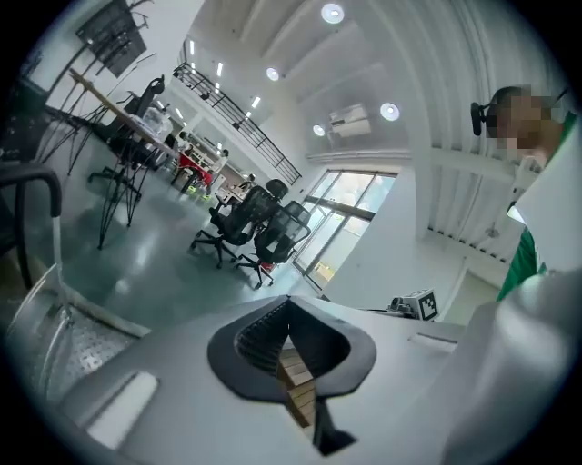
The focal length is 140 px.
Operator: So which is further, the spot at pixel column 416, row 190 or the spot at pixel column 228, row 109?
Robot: spot at pixel column 228, row 109
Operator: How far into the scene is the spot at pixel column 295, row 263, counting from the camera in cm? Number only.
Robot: 471
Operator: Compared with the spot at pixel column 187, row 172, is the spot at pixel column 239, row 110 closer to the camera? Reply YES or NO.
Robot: NO
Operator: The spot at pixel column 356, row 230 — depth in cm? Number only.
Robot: 382
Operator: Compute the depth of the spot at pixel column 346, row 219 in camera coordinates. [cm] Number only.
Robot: 426
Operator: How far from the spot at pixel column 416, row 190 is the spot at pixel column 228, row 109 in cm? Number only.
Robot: 674
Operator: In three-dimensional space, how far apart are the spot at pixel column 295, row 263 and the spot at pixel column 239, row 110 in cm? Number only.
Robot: 653
